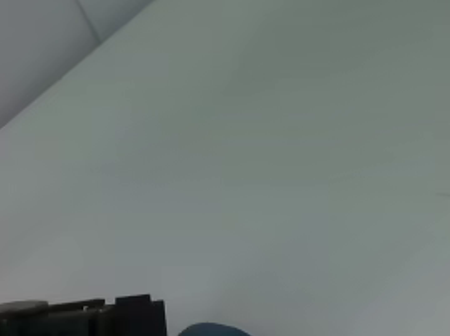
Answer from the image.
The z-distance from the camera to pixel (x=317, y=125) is 697 mm.
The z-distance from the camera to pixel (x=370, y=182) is 606 mm.
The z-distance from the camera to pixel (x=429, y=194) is 568 mm.
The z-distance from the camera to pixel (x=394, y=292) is 511 mm.
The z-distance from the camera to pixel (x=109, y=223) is 721 mm.
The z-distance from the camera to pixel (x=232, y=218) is 646 mm.
